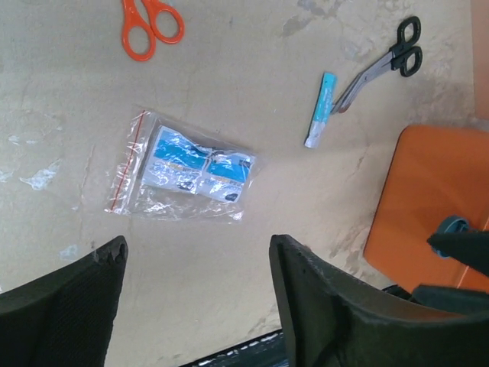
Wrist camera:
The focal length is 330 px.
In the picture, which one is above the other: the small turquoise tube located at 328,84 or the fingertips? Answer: the small turquoise tube located at 328,84
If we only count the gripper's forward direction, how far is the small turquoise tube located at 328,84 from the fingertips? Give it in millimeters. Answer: roughly 216 millimeters
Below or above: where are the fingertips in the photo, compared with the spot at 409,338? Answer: above
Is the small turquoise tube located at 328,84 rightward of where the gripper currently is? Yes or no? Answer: yes
